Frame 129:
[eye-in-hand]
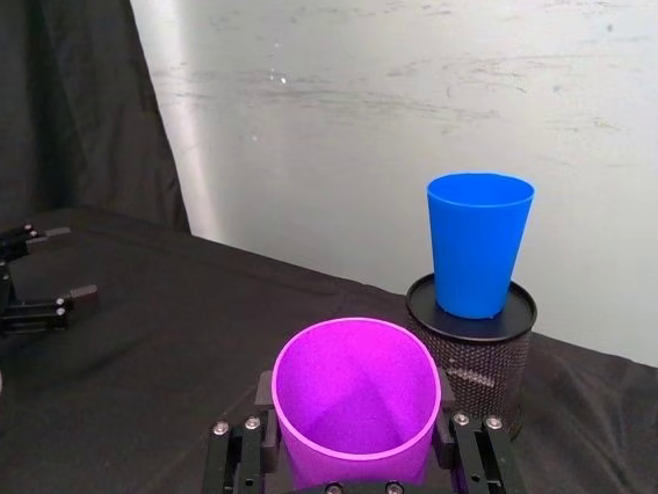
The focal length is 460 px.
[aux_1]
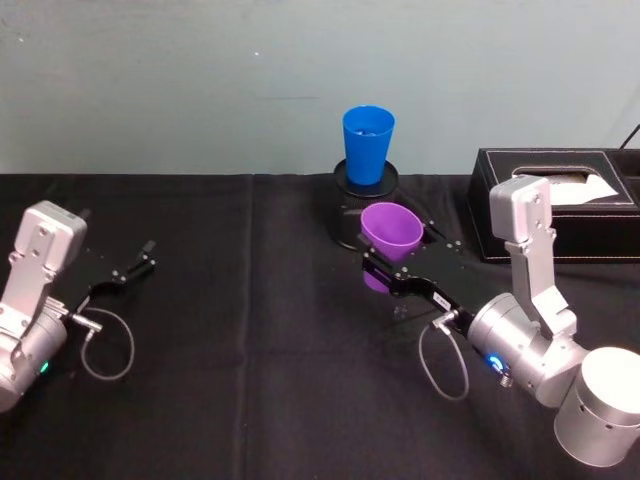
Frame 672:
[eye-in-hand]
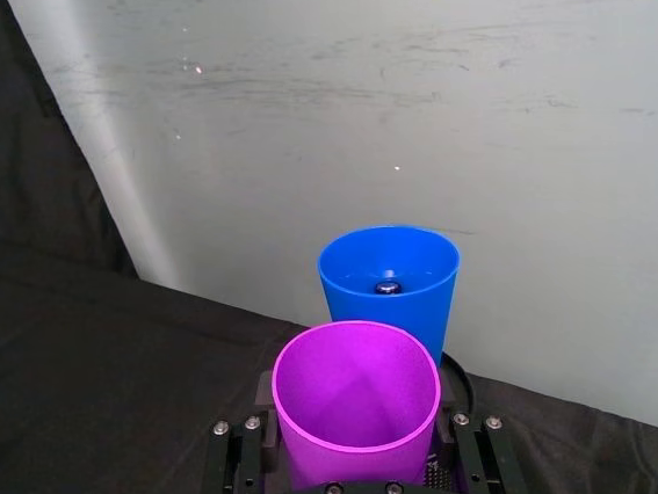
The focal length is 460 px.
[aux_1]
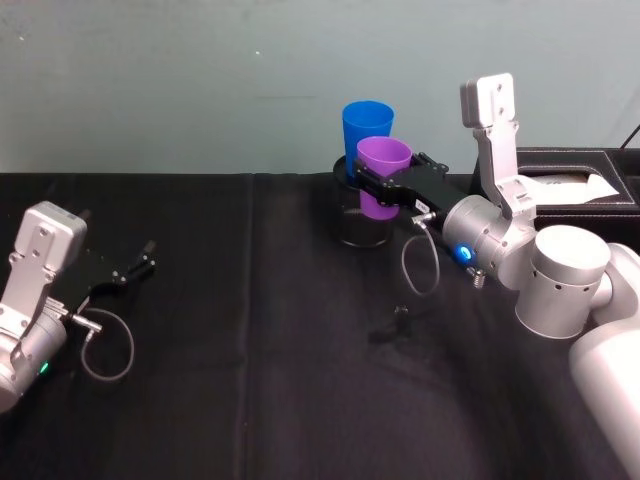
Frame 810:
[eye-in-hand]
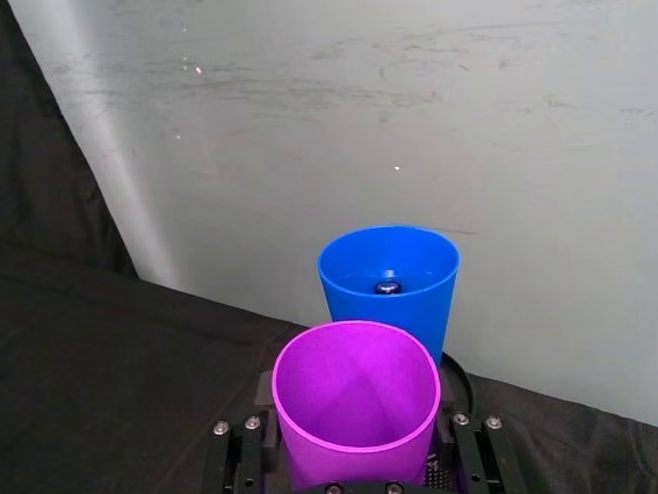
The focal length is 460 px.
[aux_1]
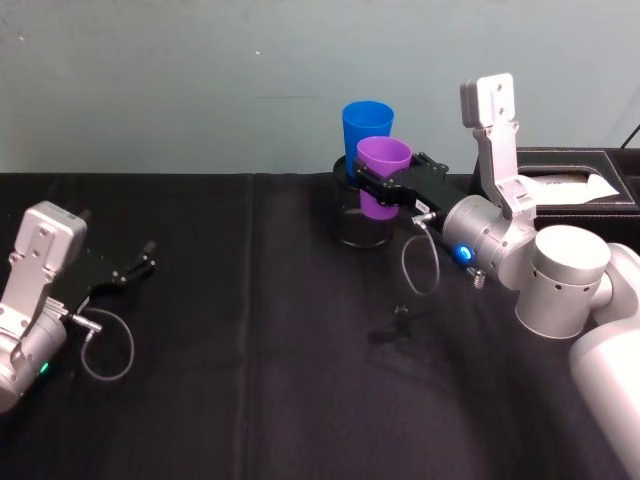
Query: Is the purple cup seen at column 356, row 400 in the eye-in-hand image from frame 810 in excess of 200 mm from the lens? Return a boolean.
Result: false
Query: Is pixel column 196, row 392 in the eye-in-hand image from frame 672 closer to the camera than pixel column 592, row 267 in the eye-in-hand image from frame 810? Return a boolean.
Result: true
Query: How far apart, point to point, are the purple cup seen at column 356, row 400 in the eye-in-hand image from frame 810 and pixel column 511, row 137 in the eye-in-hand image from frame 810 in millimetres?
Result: about 484 mm
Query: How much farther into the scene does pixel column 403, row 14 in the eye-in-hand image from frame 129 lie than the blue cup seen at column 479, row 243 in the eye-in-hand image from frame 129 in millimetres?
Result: about 396 mm
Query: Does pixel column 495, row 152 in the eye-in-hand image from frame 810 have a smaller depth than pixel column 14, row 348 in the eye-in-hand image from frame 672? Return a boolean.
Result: false
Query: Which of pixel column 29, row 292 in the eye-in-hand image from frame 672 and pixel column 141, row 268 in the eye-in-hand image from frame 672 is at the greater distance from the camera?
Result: pixel column 141, row 268 in the eye-in-hand image from frame 672
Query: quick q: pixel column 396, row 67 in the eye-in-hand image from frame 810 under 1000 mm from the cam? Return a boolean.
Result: true
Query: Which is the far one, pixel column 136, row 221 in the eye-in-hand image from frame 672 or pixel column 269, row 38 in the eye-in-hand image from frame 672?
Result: pixel column 136, row 221 in the eye-in-hand image from frame 672
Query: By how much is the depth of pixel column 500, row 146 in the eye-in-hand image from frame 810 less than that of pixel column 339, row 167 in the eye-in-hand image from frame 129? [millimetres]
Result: 272 mm
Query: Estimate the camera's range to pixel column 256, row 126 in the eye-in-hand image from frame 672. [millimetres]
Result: about 713 mm
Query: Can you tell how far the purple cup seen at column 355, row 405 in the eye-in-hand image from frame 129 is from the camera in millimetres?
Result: about 173 mm
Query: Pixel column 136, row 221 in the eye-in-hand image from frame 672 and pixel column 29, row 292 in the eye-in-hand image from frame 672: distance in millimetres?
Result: about 451 mm
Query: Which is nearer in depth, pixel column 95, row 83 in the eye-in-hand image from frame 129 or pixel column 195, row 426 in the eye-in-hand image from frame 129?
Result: pixel column 195, row 426 in the eye-in-hand image from frame 129
